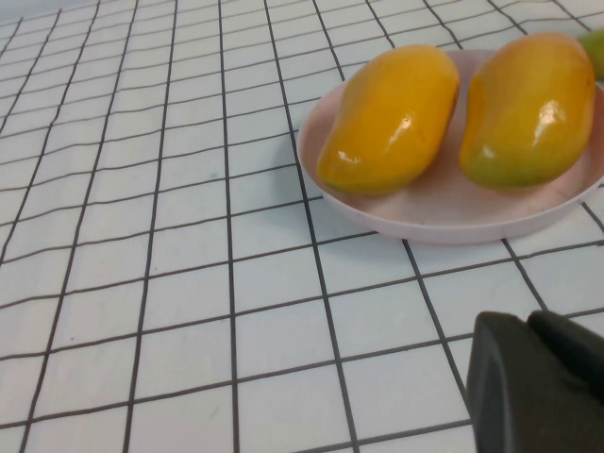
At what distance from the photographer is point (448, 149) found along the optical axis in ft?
1.152

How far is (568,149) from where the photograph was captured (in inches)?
11.00

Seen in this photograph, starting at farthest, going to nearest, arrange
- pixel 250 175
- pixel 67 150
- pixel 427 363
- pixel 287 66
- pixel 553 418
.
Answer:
pixel 287 66 → pixel 67 150 → pixel 250 175 → pixel 427 363 → pixel 553 418

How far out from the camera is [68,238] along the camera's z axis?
0.357m

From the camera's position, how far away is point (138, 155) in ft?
1.354

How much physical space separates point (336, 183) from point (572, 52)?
139 mm

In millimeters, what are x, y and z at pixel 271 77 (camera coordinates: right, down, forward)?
(-22, -127, 463)

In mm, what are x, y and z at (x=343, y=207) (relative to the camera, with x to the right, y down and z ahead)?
(24, -14, 303)

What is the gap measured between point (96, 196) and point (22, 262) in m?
0.065

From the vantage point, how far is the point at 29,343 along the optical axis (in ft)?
0.981

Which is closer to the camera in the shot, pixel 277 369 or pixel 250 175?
pixel 277 369

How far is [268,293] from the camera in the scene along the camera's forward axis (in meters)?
0.294

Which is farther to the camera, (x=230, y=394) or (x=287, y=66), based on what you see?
(x=287, y=66)

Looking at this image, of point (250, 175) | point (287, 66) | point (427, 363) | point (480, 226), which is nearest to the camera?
point (427, 363)

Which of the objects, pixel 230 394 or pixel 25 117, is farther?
pixel 25 117

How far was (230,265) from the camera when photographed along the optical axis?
0.314 m

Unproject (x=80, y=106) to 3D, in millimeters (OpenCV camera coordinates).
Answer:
(-183, -108, 483)

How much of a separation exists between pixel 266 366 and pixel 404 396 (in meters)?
0.064

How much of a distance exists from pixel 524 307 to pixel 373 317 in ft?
0.223

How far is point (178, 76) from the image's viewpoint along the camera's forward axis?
493 mm

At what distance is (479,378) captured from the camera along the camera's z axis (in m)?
0.100

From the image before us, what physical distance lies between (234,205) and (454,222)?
0.132m

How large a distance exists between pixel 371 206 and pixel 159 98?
9.14 inches
